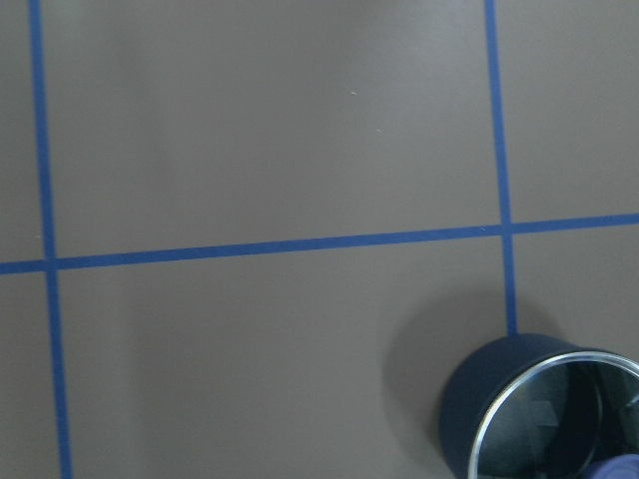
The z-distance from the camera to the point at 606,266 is 17.2 in.
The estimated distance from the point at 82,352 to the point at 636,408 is 18.8 in.
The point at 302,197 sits 16.2 in from the camera.
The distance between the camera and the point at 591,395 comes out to 17.1 in.
